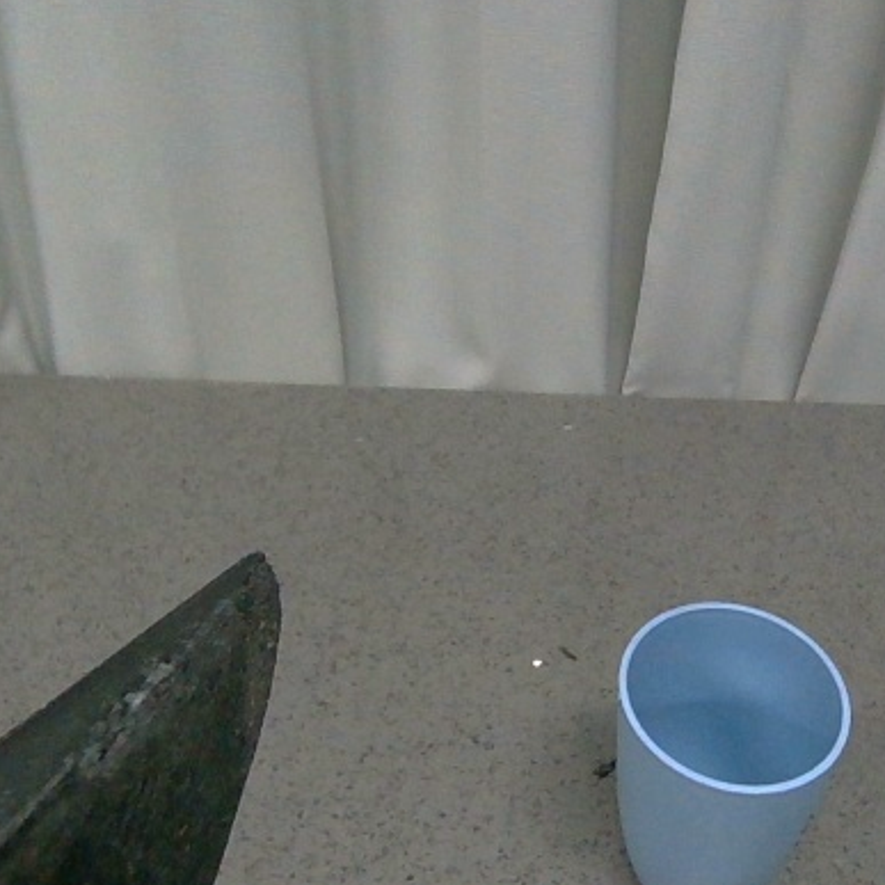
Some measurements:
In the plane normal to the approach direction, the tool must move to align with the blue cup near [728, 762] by 5.7cm to the right and 24.3cm down.
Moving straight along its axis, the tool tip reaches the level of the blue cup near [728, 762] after 17.6cm.
